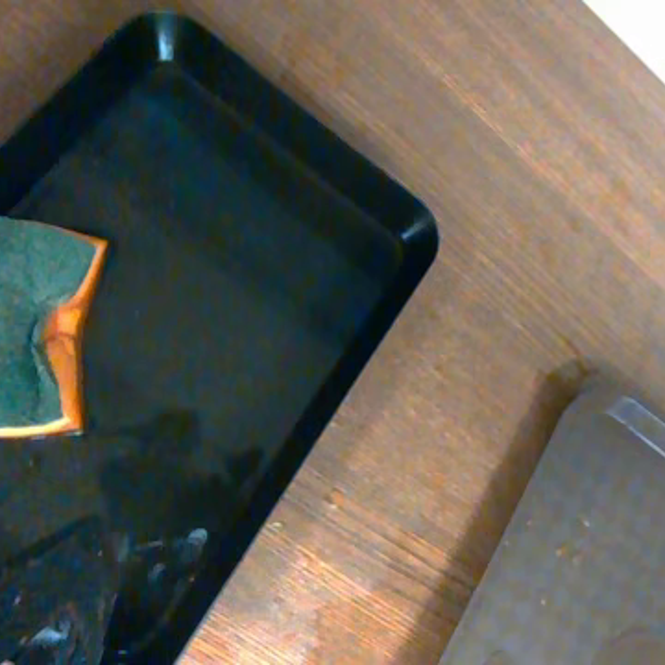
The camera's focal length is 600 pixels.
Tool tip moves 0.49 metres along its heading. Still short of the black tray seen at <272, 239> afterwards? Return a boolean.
False
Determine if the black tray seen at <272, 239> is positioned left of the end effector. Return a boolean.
True
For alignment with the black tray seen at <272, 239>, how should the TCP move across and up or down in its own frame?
0.079 metres to the left and 0.026 metres down
